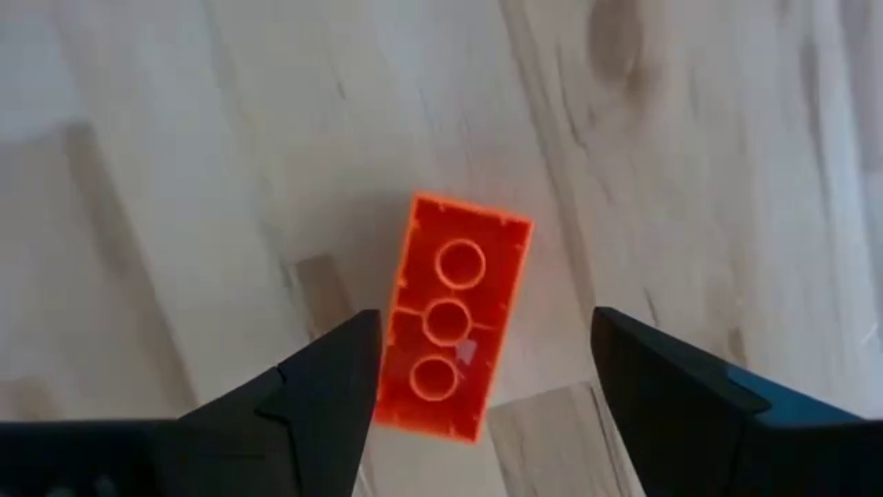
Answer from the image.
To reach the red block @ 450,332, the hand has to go left.
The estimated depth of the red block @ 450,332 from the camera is 11.7 cm.
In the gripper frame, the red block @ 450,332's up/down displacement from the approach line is 0.6 cm down.
